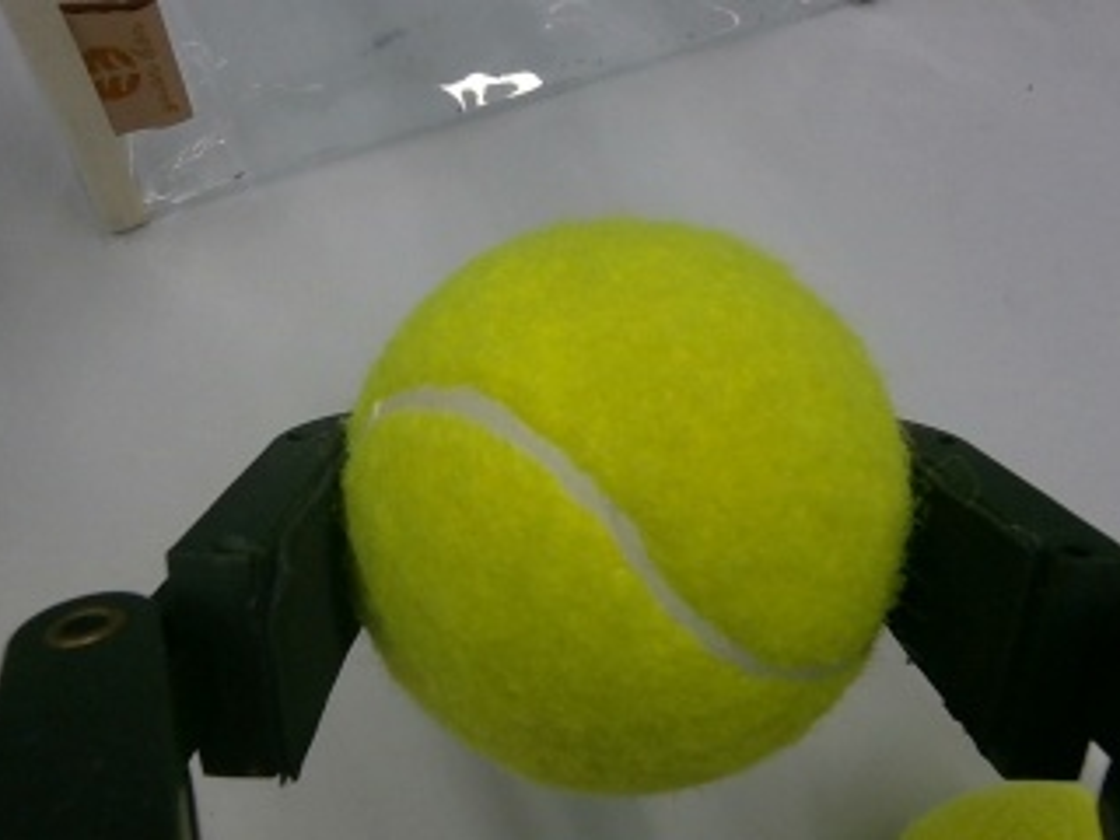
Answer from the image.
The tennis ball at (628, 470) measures 0.055 m across.
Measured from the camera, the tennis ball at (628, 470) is 0.065 m away.
